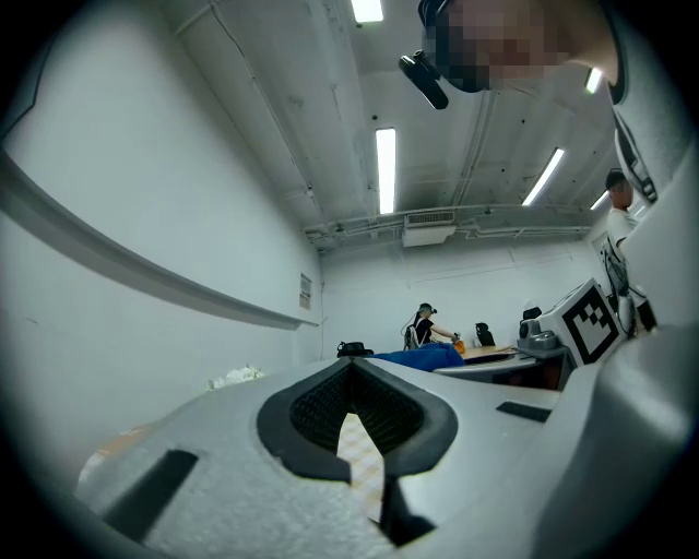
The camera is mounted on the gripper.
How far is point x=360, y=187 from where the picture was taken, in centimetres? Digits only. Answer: 222.2
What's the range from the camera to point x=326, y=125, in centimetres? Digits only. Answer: 139.3
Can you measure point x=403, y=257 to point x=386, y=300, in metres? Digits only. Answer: 0.946
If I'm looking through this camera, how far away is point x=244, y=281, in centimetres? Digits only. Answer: 127.9
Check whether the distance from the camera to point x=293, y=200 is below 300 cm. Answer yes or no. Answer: Yes
